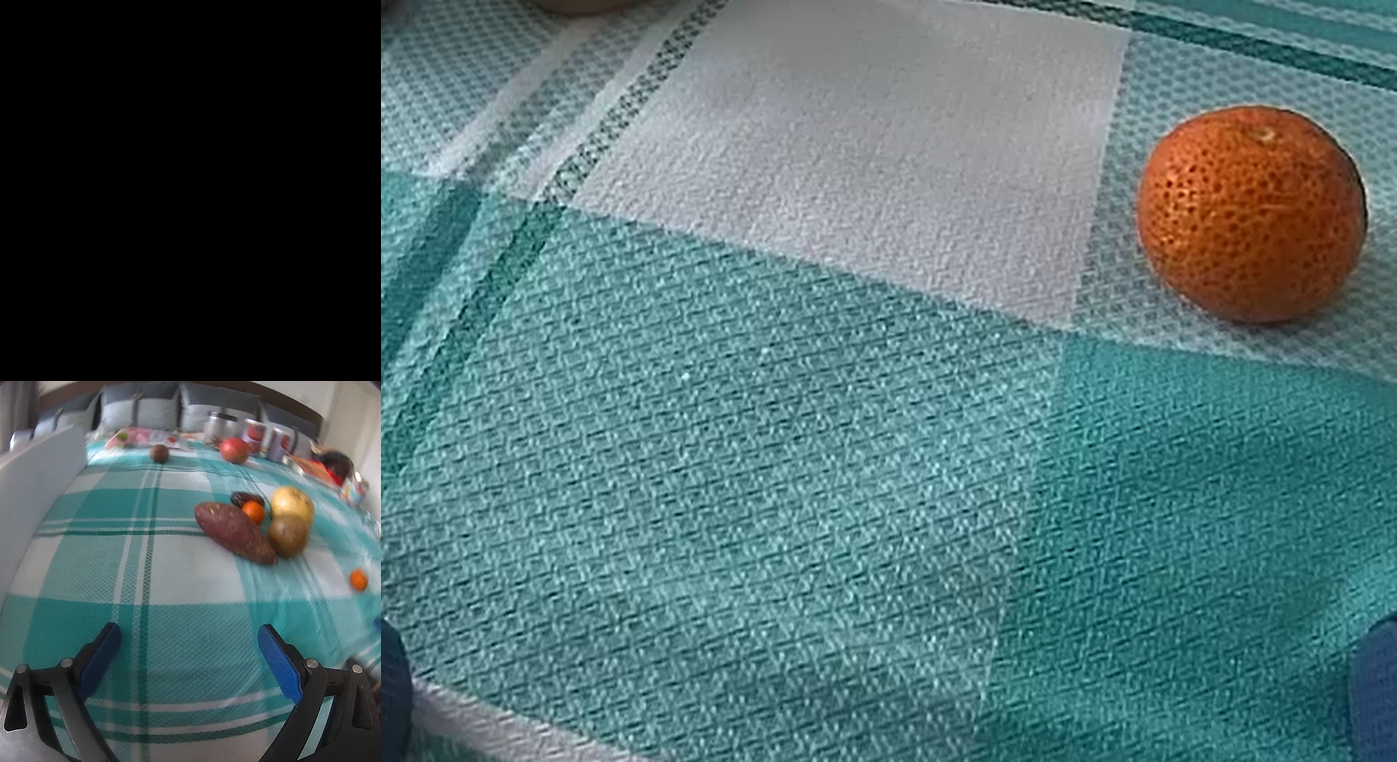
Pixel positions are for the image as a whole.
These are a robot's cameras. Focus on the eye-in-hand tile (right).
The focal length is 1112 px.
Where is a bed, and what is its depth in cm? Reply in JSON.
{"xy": [860, 507], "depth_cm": 12.4}
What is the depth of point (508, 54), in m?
0.19
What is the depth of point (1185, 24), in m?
0.20
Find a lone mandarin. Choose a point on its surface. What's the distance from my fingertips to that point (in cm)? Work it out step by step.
Where the fingertips would meet: at (883, 608), depth ≈ 12.9 cm
Lone mandarin: at (1252, 218), depth ≈ 13.3 cm
Forward = object depth - fingertip depth = 13.3 - 12.9 = 0.4 cm
Right of the fingertips ≈ 4.6 cm
Down from the fingertips ≈ -4.7 cm
Straight-line distance = sqrt(forward^2 + right^2 + down^2) = sqrt(0.4^2 + 4.6^2 + (-4.7)^2) = 6.6 cm
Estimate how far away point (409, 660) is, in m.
0.11
